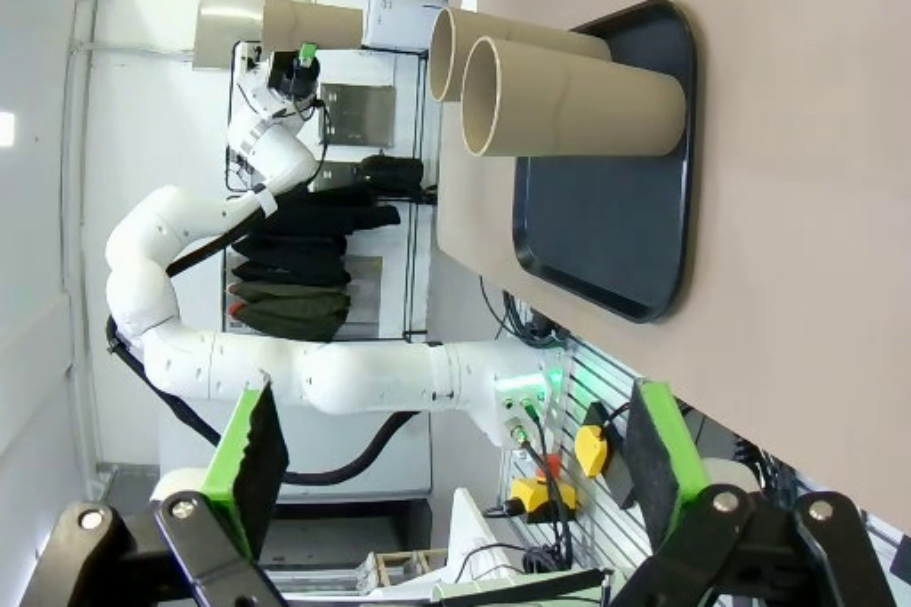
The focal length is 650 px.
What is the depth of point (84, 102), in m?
3.667
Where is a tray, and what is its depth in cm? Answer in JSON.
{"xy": [598, 221], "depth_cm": 60.3}
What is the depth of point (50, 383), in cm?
330.8
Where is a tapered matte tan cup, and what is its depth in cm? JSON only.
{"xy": [534, 100], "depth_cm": 42.0}
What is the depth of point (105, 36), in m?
3.703
